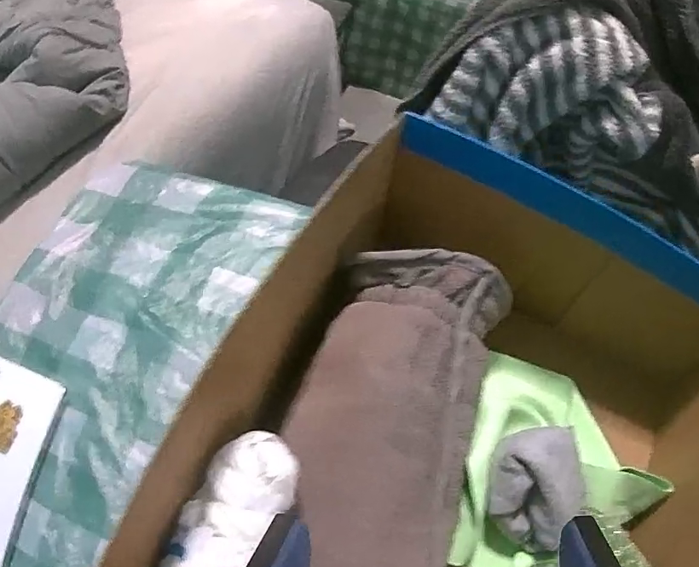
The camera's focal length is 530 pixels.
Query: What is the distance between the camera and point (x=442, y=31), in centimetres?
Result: 129.2
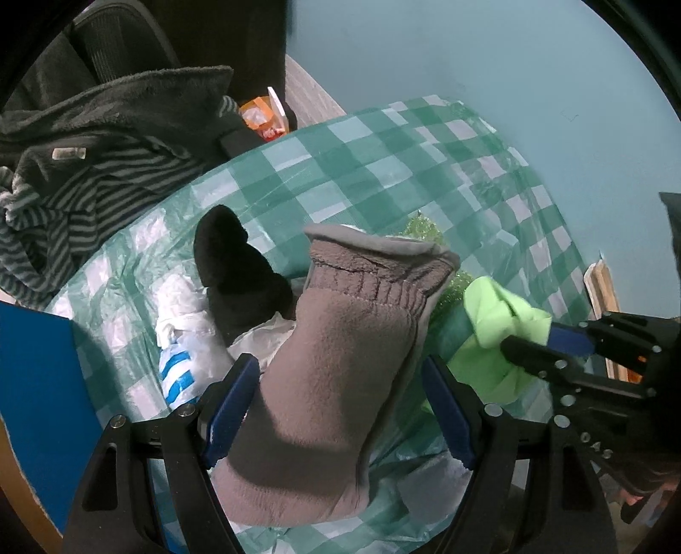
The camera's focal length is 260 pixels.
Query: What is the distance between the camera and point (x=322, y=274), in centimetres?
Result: 10.8
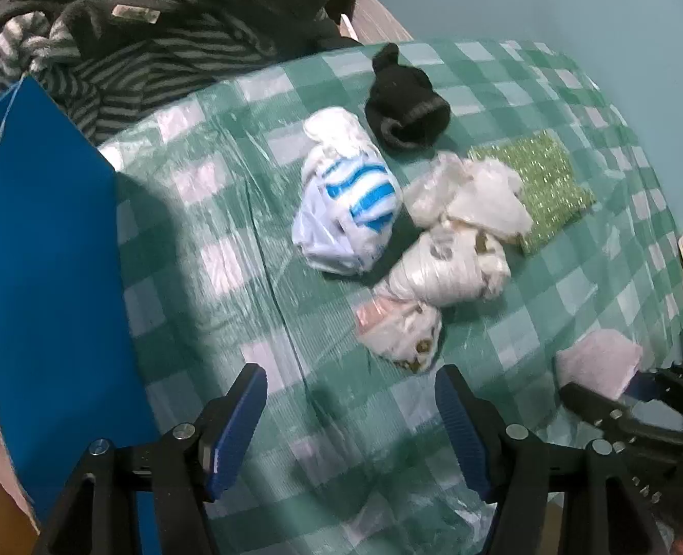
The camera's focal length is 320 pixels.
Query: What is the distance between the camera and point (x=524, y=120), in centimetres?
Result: 21.9
